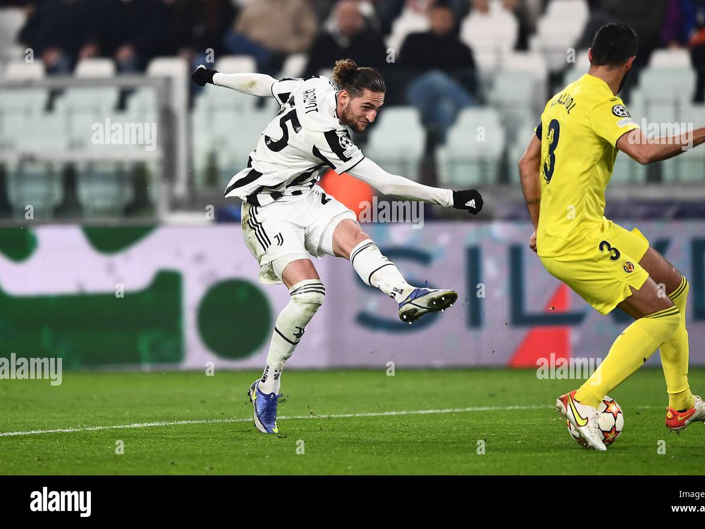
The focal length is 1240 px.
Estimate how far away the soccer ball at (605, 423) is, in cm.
643.8
